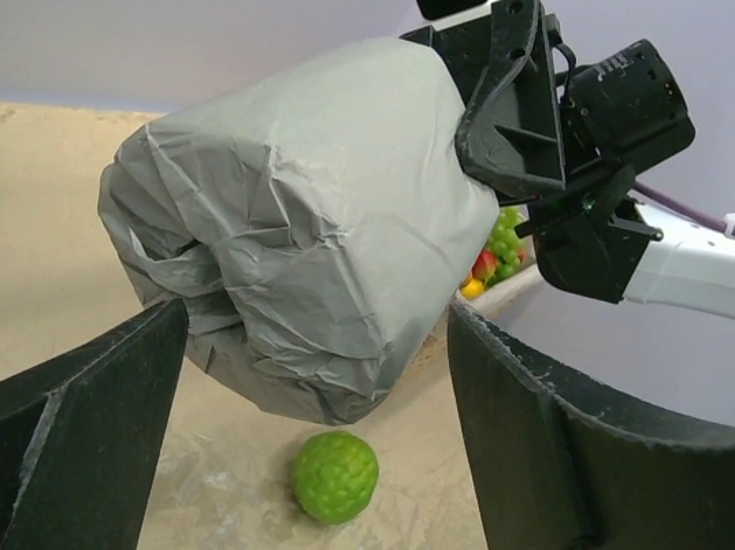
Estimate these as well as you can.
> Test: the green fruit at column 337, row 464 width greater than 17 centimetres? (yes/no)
no
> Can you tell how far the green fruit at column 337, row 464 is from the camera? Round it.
44 centimetres
